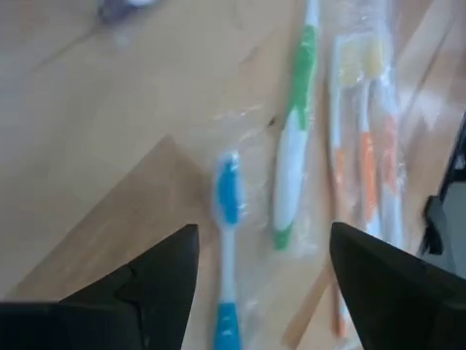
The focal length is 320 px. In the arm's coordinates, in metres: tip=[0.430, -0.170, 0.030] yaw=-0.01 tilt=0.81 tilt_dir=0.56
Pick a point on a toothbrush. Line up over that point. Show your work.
Toothbrush: at (293, 141)
Going straight down, the gripper lands at: (207, 227)
Offset right in the picture: about 0.052 m
Offset up in the picture: about 0.043 m
Picture right, in the arm's axes = (cos(yaw), sin(yaw)) = (cos(-0.01), sin(-0.01)) = (1.000, -0.010)
Picture up, in the arm's axes = (-sin(yaw), cos(yaw)) = (0.010, 1.000)
Move = offset right * picture right + offset up * picture up = 0.052 * (1.000, -0.010) + 0.043 * (0.010, 1.000) = (0.052, 0.042) m
Target = tip + move = (0.430, -0.170) + (0.052, 0.042) = (0.482, -0.128) m
Length of the move = sqrt(0.052^2 + 0.042^2) = 0.067 m
Lined up to begin with (within 0.02 m)? 0.067 >= 0.02, so no
